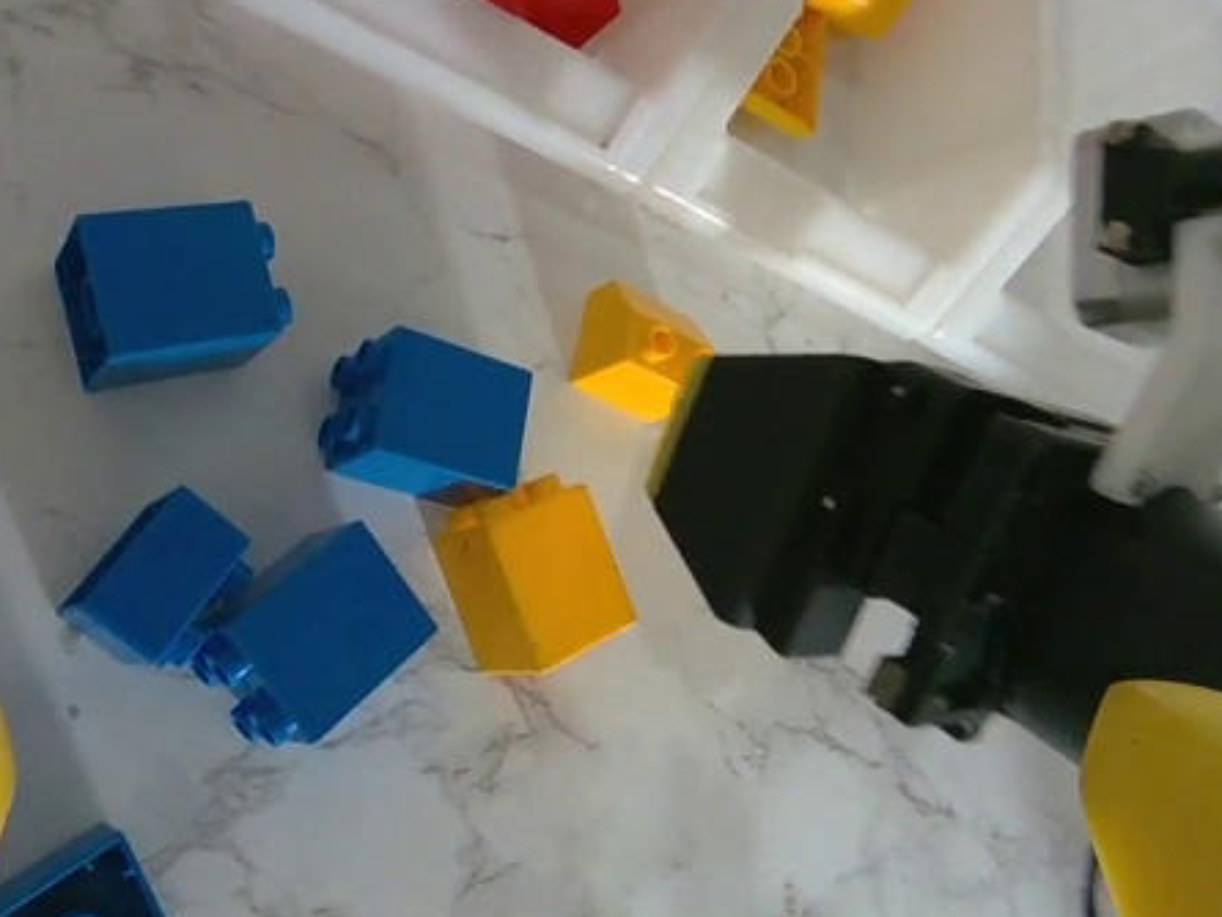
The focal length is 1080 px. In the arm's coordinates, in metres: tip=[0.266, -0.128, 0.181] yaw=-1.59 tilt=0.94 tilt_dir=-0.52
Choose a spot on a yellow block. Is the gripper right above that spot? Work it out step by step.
Yellow block: pixel (528, 564)
Spot straight below the gripper: (116, 705)
Gap right in the picture ≈ 0.085 m
Gap up in the picture ≈ 0.035 m
Picture right, in the arm's axes = (cos(yaw), sin(yaw)) = (cos(-1.59), sin(-1.59)) = (-0.019, -1.000)
Picture up, in the arm's axes = (-sin(yaw), cos(yaw)) = (1.000, -0.019)
Move = gap right × picture right + gap up × picture up = 0.085 × (-0.019, -1.000) + 0.035 × (1.000, -0.019) = (0.033, -0.086) m
Target = tip + move = (0.266, -0.128) + (0.033, -0.086) = (0.299, -0.214) m
Length of the move = √(0.033² + (-0.086)²) = 0.092 m
Lined up (within 0.02 m)? 0.092 ≥ 0.02, so no
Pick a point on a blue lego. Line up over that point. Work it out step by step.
Blue lego: pixel (168, 292)
Spot straight below the gripper: (116, 705)
Gap right in the picture ≈ -0.006 m, after correcting for the viewing angle (in raw pixels, the point is right of the landing spot)
Gap up in the picture ≈ 0.085 m
Picture right, in the arm's axes = (cos(yaw), sin(yaw)) = (cos(-1.59), sin(-1.59)) = (-0.019, -1.000)
Picture up, in the arm's axes = (-sin(yaw), cos(yaw)) = (1.000, -0.019)
Move = gap right × picture right + gap up × picture up = -0.006 × (-0.019, -1.000) + 0.085 × (1.000, -0.019) = (0.085, 0.004) m
Target = tip + move = (0.266, -0.128) + (0.085, 0.004) = (0.351, -0.124) m
Length of the move = √(0.085² + 0.004²) = 0.085 m
Lined up to begin with (within 0.02 m)? 0.085 ≥ 0.02, so no
